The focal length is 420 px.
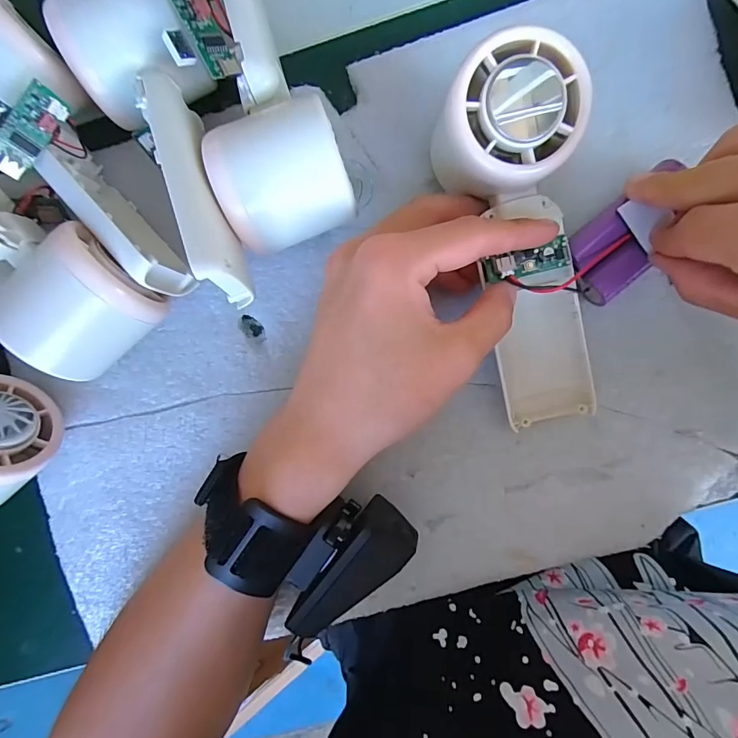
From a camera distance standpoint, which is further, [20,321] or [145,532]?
[145,532]

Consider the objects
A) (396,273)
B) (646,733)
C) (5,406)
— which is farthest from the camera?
(5,406)

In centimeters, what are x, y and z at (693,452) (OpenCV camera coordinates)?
(16.5, 4.2, 21.4)

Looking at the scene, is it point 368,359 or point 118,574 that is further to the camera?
point 118,574

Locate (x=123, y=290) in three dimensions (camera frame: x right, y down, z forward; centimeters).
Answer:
(-10.8, -3.5, 18.6)

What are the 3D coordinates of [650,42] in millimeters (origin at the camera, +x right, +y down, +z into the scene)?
(140, -163, 210)

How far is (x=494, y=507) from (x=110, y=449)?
0.208m

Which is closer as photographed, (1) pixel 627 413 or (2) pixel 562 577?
(1) pixel 627 413

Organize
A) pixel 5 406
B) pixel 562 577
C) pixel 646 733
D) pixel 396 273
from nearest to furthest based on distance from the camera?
pixel 396 273
pixel 646 733
pixel 5 406
pixel 562 577

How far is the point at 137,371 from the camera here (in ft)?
0.750

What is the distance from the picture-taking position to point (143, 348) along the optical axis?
23.0cm

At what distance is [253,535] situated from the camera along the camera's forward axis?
0.161m

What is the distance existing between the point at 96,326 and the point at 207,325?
51mm

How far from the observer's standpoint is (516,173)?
17.0cm

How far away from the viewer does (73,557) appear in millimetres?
234

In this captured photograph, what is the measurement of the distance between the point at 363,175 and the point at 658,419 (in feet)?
0.648

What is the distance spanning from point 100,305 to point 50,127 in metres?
0.078

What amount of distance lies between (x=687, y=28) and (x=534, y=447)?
22.2cm

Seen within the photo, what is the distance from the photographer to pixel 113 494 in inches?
9.05

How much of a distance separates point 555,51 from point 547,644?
0.864ft

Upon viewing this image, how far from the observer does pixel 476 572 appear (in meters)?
0.222

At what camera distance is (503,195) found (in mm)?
188

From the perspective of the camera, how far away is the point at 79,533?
0.761 feet
